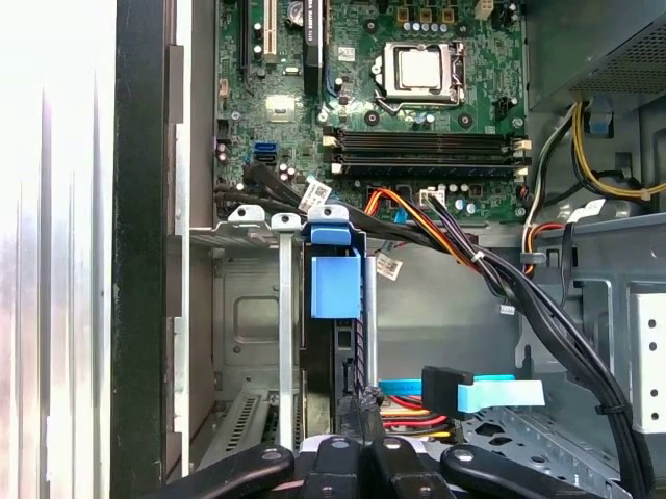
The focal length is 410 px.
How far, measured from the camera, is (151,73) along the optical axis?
154 mm

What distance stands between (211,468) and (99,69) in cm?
33.7

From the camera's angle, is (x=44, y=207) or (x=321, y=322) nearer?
(x=321, y=322)

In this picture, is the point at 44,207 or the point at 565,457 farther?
the point at 44,207

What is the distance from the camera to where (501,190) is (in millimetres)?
329

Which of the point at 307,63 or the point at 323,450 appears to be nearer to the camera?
the point at 323,450

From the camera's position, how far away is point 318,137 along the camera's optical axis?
1.043 ft

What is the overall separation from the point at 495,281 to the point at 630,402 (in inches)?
3.70

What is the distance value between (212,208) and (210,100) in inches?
3.10

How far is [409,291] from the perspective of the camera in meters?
0.337

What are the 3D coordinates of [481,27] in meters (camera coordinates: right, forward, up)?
(0.121, 0.332, 0.185)

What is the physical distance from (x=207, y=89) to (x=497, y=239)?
0.249 metres

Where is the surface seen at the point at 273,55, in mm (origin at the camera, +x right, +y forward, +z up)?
(-45, 306, 149)

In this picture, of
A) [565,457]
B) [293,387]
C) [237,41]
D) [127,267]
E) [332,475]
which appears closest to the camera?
[332,475]

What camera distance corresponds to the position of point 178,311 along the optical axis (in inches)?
6.25

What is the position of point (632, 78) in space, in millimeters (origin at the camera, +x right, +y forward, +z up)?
(210, 285, 123)

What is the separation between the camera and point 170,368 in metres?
0.157

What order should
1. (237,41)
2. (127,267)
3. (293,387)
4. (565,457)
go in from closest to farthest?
(127,267)
(293,387)
(565,457)
(237,41)

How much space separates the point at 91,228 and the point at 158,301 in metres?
0.211

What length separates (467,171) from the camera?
303 mm

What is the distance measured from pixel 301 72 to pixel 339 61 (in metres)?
0.032

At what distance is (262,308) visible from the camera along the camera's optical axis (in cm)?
32.5

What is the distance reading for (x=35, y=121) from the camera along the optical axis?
0.318 meters
